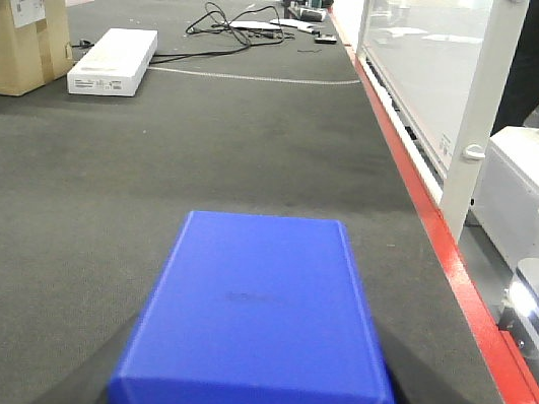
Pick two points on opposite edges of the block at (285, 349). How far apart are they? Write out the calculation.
Actual span: about 4.4 cm
Opposite edges: (124, 349), (380, 349)
Span in pixels = 380 - 124 = 256 px
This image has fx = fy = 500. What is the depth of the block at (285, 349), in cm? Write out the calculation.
Depth = focal length * actual span / span in pixels = 500 * 4.4 / 256 = 8.6 cm
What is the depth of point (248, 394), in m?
0.080
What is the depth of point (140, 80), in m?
1.198
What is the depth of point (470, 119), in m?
0.660
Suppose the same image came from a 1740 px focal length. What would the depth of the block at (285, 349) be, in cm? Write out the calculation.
Depth = focal length * actual span / span in pixels = 1740 * 4.4 / 256 = 29.9 cm
